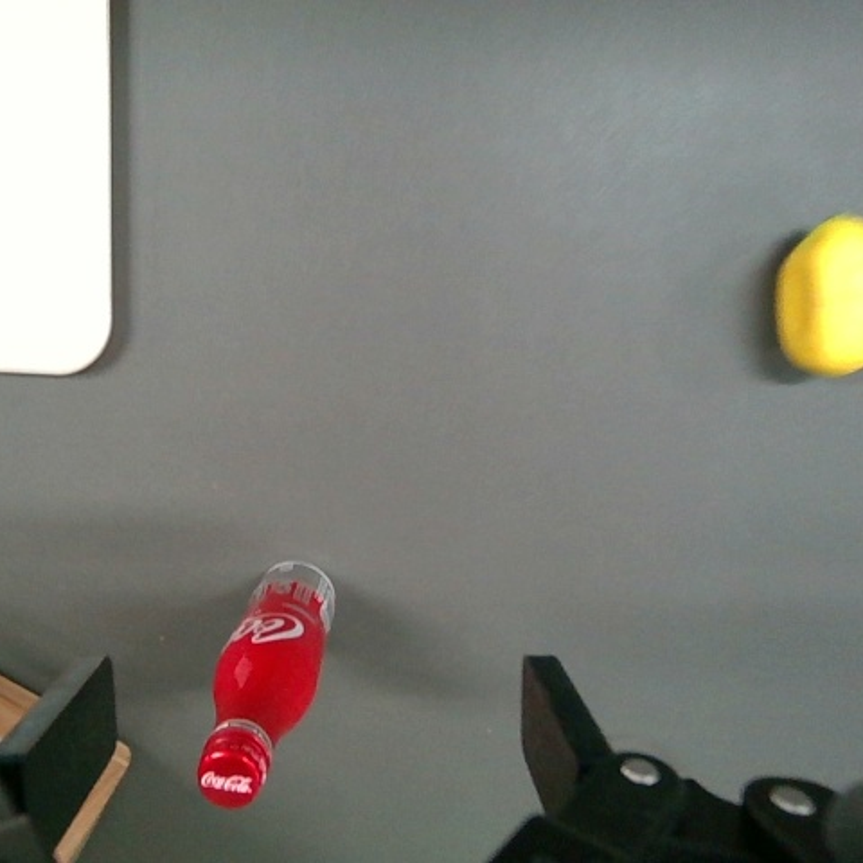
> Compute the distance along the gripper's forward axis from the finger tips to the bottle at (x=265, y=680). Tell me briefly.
About 15.4 cm, forward only.
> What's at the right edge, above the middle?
A yellow rounded object
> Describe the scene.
A small red Coca-Cola bottle is on a plain grey surface, between dark gripper fingers at the bottom of the view. A white object with a rounded corner is at the top left, and a yellow rounded object is partly cut off at the right edge. A bit of light wood shows at the bottom left.
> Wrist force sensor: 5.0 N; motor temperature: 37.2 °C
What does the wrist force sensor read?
The wrist force sensor reads 5.0 N.
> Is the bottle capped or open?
The bottle is capped.
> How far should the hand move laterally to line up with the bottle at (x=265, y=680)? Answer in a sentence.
I'd say 3.2 cm to the left.
